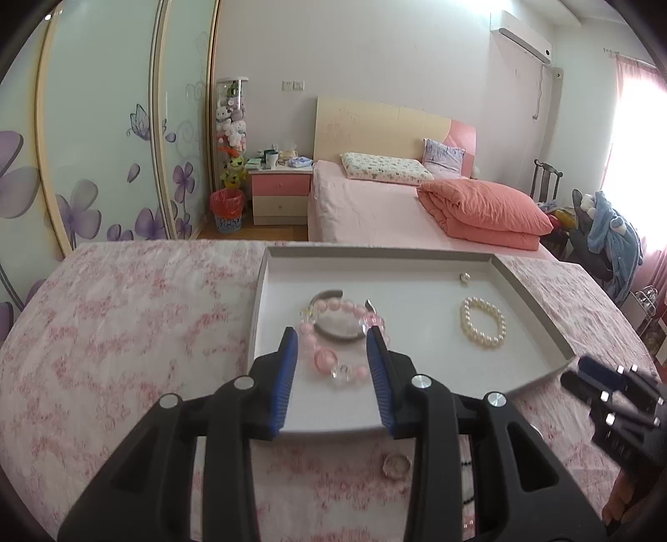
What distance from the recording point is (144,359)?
0.179 metres

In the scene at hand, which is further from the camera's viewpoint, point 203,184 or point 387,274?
point 203,184

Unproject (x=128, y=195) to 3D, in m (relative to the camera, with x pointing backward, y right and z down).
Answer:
(-0.879, -0.957, -0.359)

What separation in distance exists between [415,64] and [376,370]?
7.908 ft

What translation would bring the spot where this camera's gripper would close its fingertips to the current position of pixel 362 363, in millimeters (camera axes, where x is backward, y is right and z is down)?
(-80, 26, 44)

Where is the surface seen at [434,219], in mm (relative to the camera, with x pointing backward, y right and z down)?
(-1277, 547, -282)

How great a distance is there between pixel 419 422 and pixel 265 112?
2.210 metres

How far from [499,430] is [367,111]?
2.180 m

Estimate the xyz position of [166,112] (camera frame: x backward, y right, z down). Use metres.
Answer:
(-1.022, -0.947, -0.912)

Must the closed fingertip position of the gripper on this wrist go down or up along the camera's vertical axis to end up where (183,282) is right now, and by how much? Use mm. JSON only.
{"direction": "up", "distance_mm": 22}

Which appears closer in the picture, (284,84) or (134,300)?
(134,300)

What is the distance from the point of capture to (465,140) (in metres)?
1.910

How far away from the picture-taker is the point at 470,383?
19.5 centimetres

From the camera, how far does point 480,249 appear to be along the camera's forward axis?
3.514 ft

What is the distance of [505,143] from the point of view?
1988 millimetres

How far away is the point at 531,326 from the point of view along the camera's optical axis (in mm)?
248

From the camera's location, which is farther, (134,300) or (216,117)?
(216,117)

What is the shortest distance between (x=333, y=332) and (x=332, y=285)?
7.4 cm

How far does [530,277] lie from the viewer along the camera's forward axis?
13.95 inches

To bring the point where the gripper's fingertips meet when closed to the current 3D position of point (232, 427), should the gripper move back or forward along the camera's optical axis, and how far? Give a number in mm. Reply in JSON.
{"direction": "back", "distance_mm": 75}

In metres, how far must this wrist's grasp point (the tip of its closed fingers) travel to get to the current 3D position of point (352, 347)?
0.101

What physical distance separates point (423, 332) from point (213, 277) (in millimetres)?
245

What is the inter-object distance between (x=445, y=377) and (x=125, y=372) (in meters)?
0.294

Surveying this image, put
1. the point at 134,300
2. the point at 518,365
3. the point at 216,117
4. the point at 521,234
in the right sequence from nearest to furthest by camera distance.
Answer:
1. the point at 518,365
2. the point at 134,300
3. the point at 521,234
4. the point at 216,117

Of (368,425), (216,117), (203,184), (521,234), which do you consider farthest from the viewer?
(203,184)

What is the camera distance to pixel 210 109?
1582 millimetres

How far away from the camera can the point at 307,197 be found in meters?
1.841
